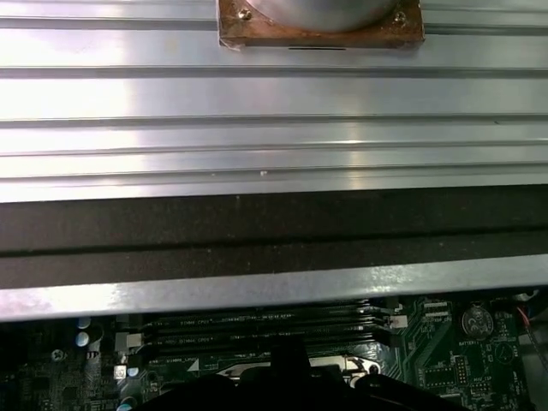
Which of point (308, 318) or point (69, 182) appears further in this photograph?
point (69, 182)

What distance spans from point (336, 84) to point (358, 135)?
44 mm

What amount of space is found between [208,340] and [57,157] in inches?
6.42

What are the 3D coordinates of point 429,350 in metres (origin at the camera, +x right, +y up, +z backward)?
(0.094, -0.085, -0.203)

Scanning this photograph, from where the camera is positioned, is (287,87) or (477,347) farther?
(287,87)

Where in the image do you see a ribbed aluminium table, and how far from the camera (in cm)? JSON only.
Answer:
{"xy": [274, 94], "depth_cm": 25.3}

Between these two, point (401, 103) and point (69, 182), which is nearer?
point (69, 182)

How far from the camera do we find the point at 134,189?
0.236 m

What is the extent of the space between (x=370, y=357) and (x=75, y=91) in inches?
10.42

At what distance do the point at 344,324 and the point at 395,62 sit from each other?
7.98 inches

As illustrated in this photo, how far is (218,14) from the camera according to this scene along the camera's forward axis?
0.248m

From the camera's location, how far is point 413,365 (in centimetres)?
20.0

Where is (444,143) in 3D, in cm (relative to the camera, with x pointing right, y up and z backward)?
(13.3, 5.2, -26.2)

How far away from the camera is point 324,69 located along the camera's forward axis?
259mm

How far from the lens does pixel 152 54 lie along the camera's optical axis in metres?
0.247

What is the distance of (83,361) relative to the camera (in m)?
0.184

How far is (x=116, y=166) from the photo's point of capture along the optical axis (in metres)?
0.236

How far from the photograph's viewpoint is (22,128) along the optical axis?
232 millimetres
